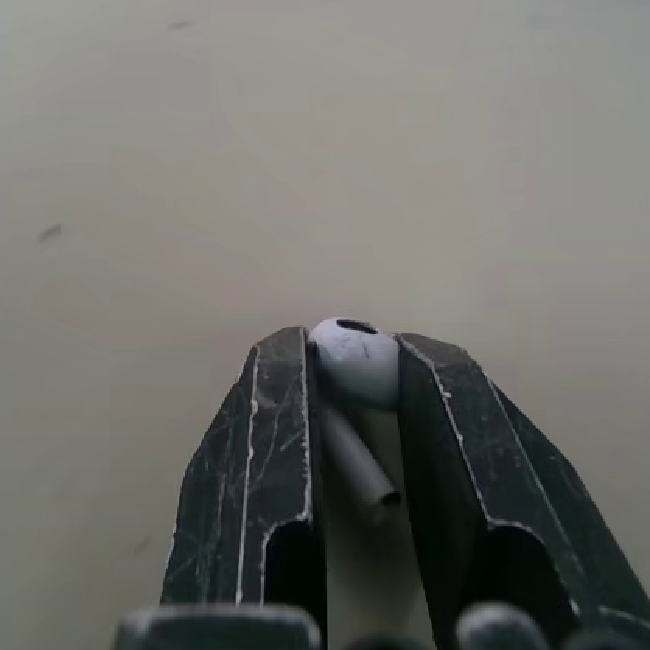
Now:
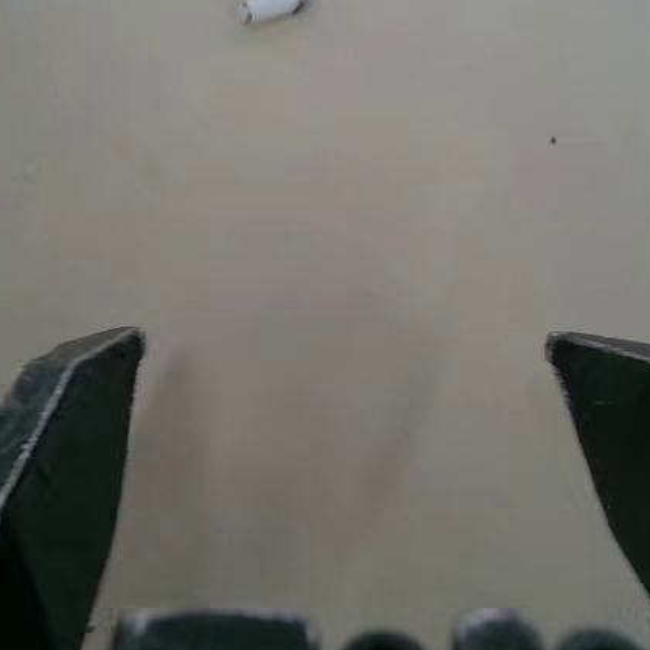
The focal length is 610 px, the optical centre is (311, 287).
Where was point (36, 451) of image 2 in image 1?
on the gripper
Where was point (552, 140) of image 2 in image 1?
out of view
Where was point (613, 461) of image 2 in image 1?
on the gripper
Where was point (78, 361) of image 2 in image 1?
on the gripper
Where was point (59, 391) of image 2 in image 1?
on the gripper
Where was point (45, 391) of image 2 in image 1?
on the gripper
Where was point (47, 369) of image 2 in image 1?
on the gripper
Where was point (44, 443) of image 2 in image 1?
on the gripper
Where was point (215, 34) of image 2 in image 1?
out of view
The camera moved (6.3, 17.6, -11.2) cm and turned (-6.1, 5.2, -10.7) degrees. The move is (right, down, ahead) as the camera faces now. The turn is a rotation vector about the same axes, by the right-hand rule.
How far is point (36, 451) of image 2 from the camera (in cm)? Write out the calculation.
Same point in image 1: it moves with the camera, so can't triangulate
Depth ≈ 6.3 cm
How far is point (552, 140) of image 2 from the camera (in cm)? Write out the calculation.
Same point in image 1: out of view, so can't triangulate
Depth ≈ 16.2 cm
